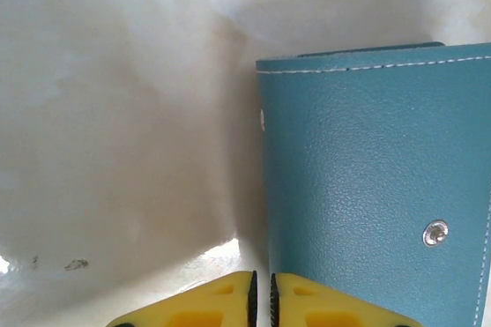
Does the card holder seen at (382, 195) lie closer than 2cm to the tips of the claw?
no
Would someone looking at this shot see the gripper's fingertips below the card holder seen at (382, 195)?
yes
